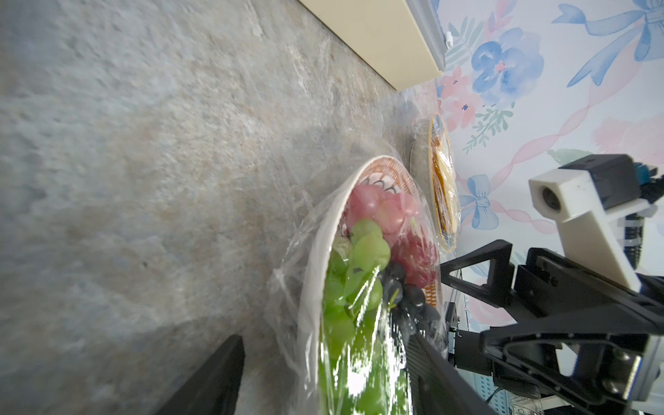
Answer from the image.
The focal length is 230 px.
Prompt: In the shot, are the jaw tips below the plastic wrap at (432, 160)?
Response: yes

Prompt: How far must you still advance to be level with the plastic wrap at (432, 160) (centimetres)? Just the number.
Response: 23

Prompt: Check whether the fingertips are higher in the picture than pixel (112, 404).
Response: yes

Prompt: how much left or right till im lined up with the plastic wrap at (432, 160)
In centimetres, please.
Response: right 14

